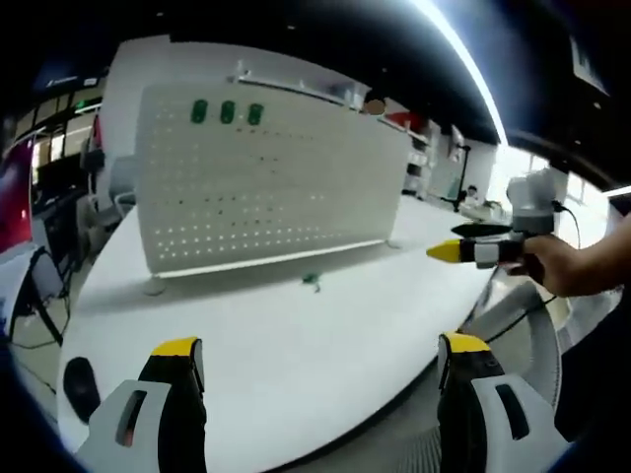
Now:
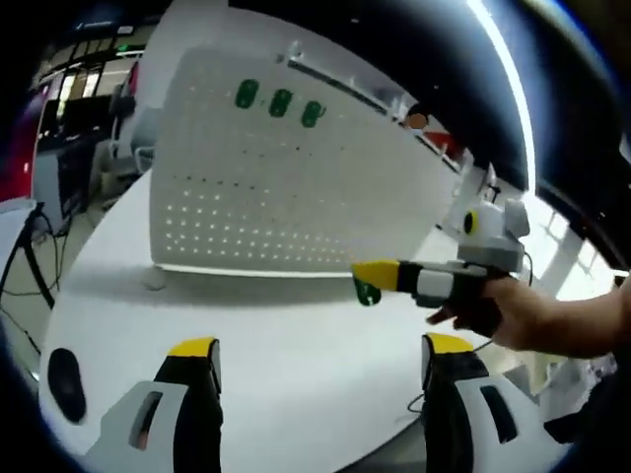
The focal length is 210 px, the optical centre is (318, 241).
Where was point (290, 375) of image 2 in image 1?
[290, 341]
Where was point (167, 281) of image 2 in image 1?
[165, 286]
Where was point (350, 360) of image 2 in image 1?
[348, 318]
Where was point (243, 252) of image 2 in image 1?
[228, 246]
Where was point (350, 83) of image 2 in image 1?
[300, 86]
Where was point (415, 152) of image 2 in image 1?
[360, 122]
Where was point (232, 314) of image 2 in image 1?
[228, 300]
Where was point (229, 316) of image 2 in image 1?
[225, 303]
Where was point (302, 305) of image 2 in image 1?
[292, 282]
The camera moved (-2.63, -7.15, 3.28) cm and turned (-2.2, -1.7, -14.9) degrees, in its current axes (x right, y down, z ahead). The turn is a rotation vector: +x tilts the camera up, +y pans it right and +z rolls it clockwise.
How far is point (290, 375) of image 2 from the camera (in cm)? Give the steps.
In image 1: (290, 341)
Lens distortion: too large to triangulate
Depth by eye ~ 25.4 cm
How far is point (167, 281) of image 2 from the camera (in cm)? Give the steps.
In image 1: (165, 286)
Lens distortion: too large to triangulate
Depth by eye ~ 29.7 cm
